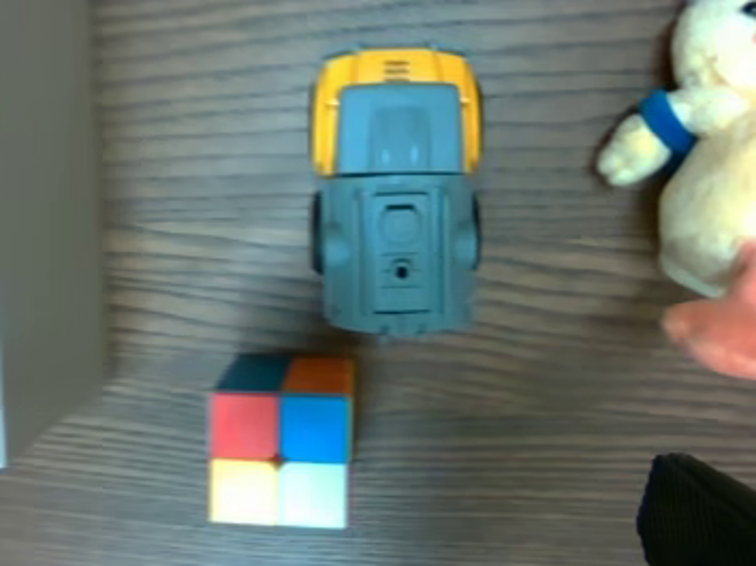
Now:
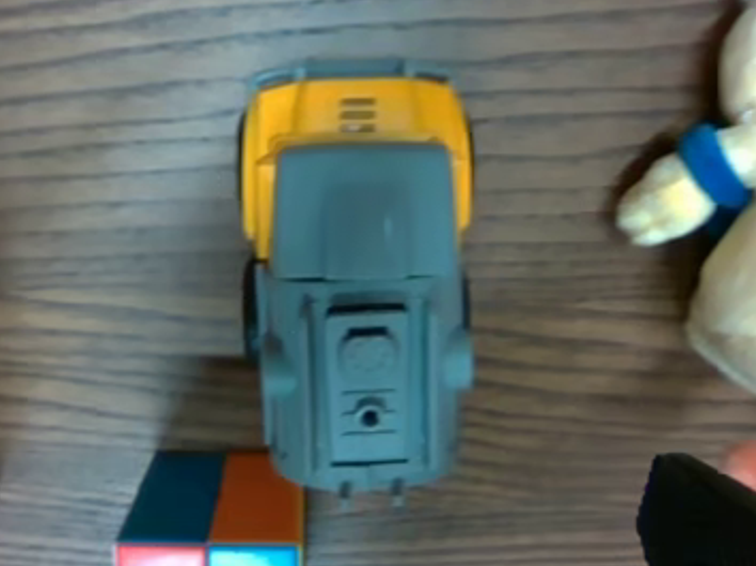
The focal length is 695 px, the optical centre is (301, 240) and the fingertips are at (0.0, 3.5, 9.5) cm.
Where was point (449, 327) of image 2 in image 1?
[459, 216]
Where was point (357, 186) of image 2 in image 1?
[394, 110]
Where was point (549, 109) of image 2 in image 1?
[546, 87]
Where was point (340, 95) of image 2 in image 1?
[384, 58]
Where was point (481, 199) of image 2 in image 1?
[492, 151]
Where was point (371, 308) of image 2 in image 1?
[403, 193]
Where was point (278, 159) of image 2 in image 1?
[341, 95]
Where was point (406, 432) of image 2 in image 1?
[428, 288]
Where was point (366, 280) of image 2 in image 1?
[399, 174]
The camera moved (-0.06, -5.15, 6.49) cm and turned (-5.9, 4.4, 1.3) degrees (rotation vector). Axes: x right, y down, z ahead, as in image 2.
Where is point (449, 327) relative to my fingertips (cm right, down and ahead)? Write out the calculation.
In image 1: (459, 216)
Lens distortion: small
With the camera's turn undone = (459, 216) rotated by (5.9, -4.4, -1.3) degrees = (403, 142)
Parallax in y = 142 - 327 = -185 px
Pixels from centre = 142 - 240 = -98 px
Depth = (focal length · move down - pixels from centre · move ahead) / parallax = (695 · (-5.15) - (-98) · 6.49) / (-185) = (-3579.25 - (-636.02)) / (-185) = -2943.23 / (-185) = 15.9 cm
Right of the camera = (x - centre x) · depth / focal length = (449 - 301) · 15.9 / 695 = 3.4 cm
Down from the camera = (y - centre y) · depth / focal length = (327 - 240) · 15.9 / 695 = 2.0 cm
From the fingertips = (right, down, depth) - fingertips = (3.4, 2.0, 15.9) - (0.0, 3.5, 9.5) = (3.4, -1.5, 6.4) cm
Is that point where the fingertips would close? no
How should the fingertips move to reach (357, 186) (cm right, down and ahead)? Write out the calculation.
In image 1: (394, 110)
Lens distortion: small
With the camera's turn undone = (394, 110) rotated by (5.9, -4.4, -1.3) degrees = (338, 34)
Parallax in y = 34 - 186 = -152 px
Pixels from centre = 34 - 240 = -206 px
Depth = (focal length · move down - pixels from centre · move ahead) / parallax = (695 · (-5.15) - (-206) · 6.49) / (-152) = (-3579.25 - (-1336.94)) / (-152) = -2242.31 / (-152) = 14.8 cm
Right of the camera = (x - centre x) · depth / focal length = (357 - 301) · 14.8 / 695 = 1.2 cm
Down from the camera = (y - centre y) · depth / focal length = (186 - 240) · 14.8 / 695 = -1.1 cm
From the fingertips = (right, down, depth) - fingertips = (1.2, -1.1, 14.8) - (0.0, 3.5, 9.5) = (1.2, -4.6, 5.3) cm
Is that point where the fingertips would close? no
